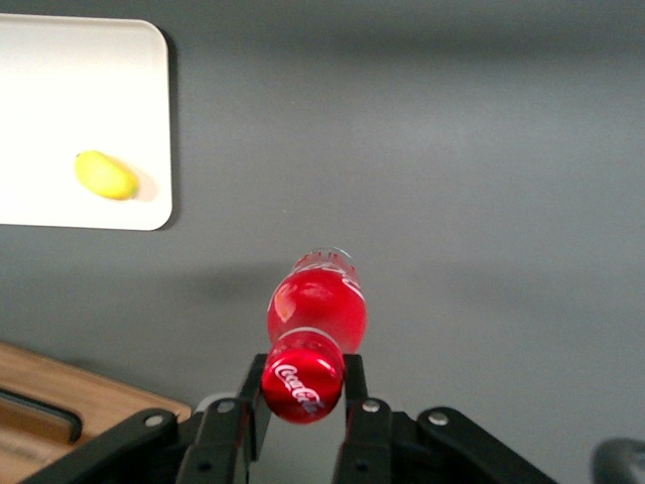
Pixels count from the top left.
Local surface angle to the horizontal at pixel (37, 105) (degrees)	1
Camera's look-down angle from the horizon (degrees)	79
